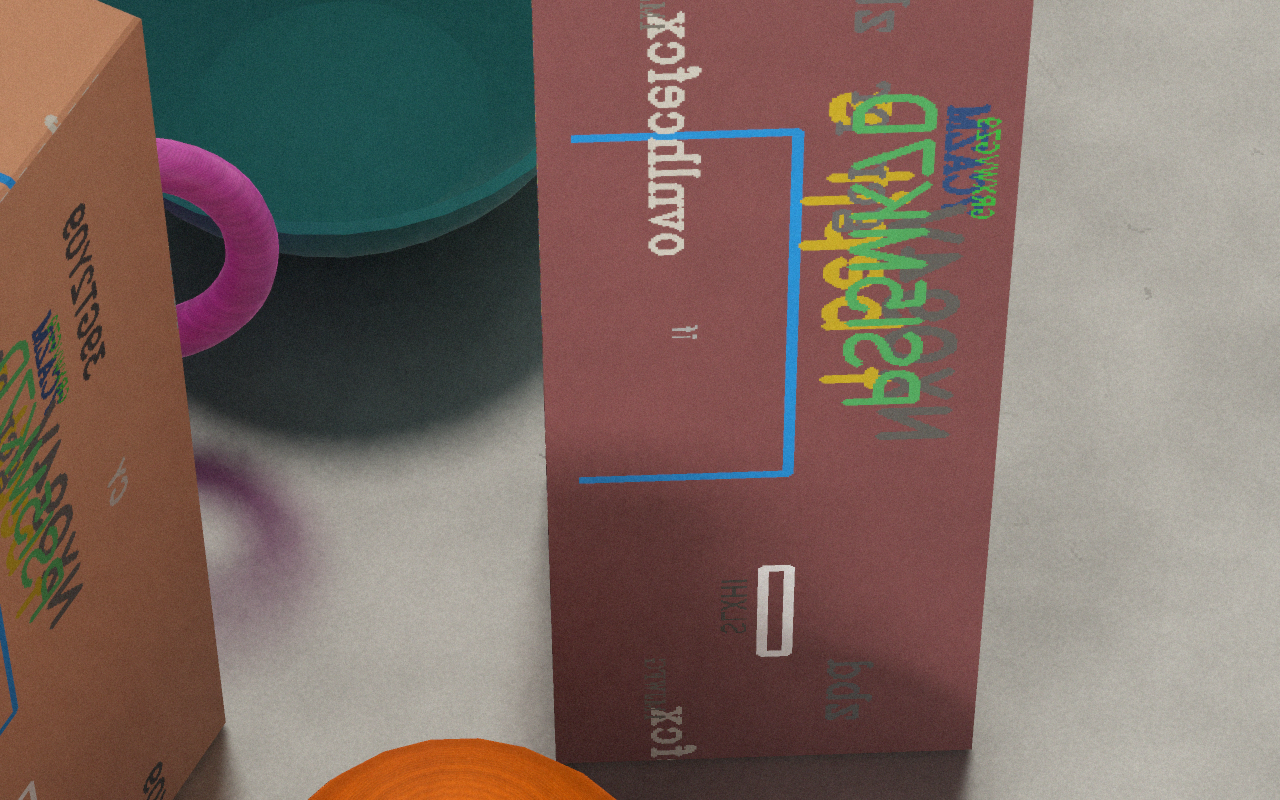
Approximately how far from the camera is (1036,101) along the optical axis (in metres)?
1.099

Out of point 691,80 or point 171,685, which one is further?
point 171,685

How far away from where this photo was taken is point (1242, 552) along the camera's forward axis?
1.033 m

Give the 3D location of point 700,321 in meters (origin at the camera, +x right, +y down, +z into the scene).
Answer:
(0.010, -0.013, 0.898)

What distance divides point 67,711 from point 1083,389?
0.745 feet

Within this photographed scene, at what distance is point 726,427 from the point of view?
0.922 meters

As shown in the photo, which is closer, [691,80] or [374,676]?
[691,80]

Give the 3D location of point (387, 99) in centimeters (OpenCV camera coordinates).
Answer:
(-5.1, -6.0, 109.4)

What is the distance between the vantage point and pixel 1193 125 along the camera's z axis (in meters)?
1.095

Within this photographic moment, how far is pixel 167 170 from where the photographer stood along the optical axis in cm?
99.1

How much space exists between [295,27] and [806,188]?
25.8cm

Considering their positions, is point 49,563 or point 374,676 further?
point 374,676

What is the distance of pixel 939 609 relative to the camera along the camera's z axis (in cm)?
96.8

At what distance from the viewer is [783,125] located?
33.75 inches

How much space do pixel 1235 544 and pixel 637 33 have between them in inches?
9.50

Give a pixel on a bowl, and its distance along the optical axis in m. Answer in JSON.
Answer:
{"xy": [349, 110], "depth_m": 1.093}

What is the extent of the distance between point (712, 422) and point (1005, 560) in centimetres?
12.8

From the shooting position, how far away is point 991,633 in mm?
1022
